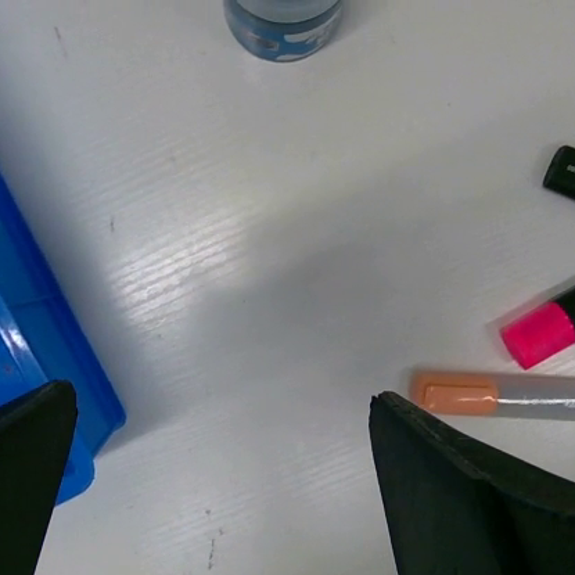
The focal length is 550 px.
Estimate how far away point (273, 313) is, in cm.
31.7
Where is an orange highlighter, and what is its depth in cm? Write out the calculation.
Position in the image: (498, 395)
Endpoints: (515, 418), (517, 375)
Span in the image = √((517 − 515)² + (418 − 375)²) = 43 px
Physical span ≈ 2.5 cm
Distance = focal length × physical span ÷ span in the image = 550 × 2.5 ÷ 43 = 32.0 cm
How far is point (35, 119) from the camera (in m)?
0.304
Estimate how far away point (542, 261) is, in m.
0.307
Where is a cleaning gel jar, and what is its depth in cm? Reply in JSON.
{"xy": [283, 31], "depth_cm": 25.3}
